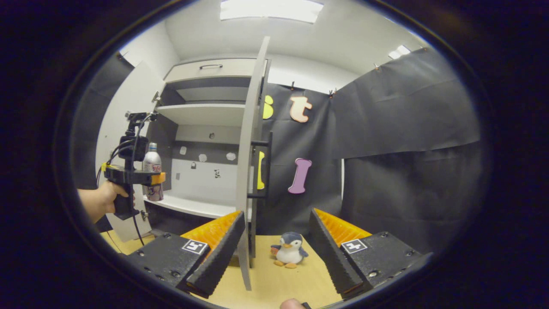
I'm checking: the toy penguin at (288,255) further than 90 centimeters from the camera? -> No
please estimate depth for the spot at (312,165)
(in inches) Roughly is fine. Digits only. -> 42
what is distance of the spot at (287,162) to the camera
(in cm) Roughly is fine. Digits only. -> 100
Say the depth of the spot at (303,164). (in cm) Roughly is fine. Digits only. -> 104
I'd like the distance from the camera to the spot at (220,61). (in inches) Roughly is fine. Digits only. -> 18
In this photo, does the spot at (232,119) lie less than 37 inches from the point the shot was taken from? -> Yes
